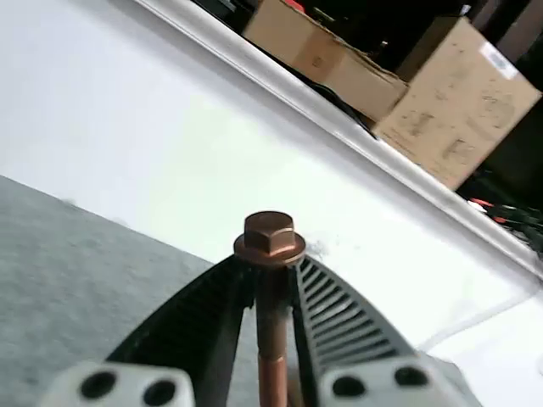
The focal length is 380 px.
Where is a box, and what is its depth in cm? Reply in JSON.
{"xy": [294, 38], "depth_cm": 44.3}
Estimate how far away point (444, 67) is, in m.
0.526
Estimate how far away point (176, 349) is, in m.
0.091
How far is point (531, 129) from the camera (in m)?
0.802
